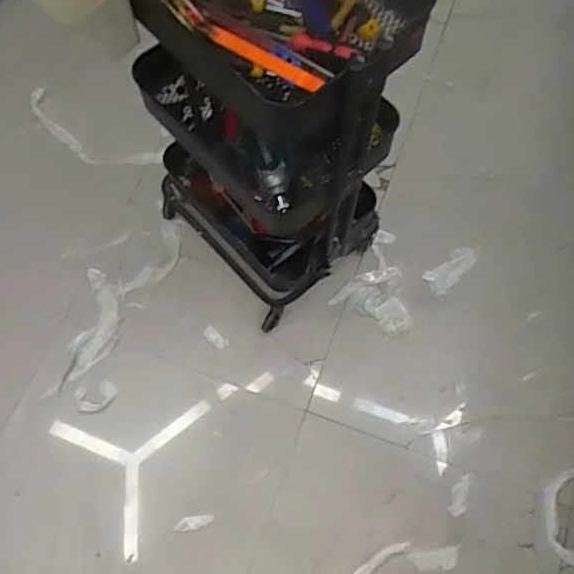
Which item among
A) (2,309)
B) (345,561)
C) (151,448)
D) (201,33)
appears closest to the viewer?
(201,33)

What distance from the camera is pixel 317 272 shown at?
128.8 cm

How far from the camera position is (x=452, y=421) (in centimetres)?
136.2

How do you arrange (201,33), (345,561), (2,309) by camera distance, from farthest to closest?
(2,309), (345,561), (201,33)

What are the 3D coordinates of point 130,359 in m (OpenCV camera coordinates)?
(-0.362, 0.168, 1.431)

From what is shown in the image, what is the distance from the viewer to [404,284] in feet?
4.842

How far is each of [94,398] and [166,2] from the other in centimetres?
89.0

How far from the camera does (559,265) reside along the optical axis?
59.44 inches

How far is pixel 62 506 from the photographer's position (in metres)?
1.323

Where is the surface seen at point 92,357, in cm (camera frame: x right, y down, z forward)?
(-45.2, 16.4, 143.9)

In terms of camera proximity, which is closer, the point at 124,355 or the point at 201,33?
the point at 201,33

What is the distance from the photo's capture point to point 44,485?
4.421ft

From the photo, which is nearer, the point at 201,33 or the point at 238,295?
the point at 201,33

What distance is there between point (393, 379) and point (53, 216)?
959 millimetres

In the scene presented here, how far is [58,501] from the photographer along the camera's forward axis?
1.328m

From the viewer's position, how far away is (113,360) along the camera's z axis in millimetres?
1433

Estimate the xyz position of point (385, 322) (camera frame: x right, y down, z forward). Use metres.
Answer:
(0.238, 0.085, 1.452)

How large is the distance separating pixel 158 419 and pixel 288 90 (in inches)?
33.16

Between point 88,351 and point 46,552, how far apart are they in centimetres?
43.2

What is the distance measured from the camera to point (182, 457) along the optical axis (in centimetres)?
135.6

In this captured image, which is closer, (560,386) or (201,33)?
(201,33)

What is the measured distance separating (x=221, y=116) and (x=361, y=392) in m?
0.689

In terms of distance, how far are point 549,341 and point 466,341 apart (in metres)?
0.198
